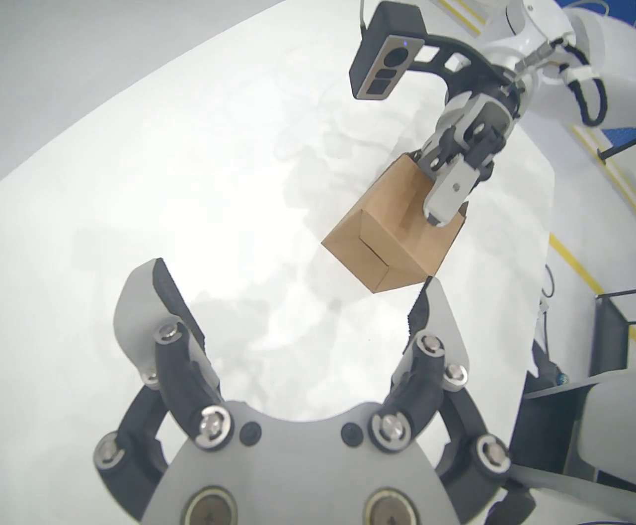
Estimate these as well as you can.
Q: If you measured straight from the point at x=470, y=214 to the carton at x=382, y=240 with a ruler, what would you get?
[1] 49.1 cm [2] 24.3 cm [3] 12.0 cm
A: 2
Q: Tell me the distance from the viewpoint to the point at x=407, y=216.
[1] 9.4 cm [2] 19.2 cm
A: 2
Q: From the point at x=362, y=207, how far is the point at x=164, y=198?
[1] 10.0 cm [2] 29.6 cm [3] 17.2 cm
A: 3
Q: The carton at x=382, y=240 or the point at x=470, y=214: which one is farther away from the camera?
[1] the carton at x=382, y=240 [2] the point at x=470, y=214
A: 2
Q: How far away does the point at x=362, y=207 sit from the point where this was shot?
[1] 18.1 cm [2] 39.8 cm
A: 1
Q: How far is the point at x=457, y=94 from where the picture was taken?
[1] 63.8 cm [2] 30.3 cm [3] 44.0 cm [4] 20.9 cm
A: 4
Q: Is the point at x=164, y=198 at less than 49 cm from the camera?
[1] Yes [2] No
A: 1
